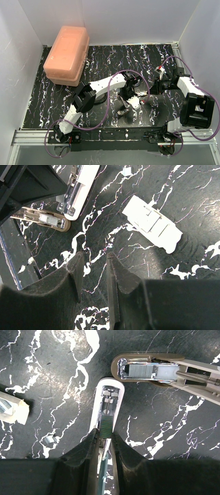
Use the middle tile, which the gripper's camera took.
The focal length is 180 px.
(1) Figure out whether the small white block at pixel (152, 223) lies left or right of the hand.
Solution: Right
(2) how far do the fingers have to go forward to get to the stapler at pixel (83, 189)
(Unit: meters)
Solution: 0.148m
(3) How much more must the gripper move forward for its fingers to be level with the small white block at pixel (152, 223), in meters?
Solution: 0.065m
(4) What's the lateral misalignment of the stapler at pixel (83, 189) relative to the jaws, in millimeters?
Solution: Left 21mm
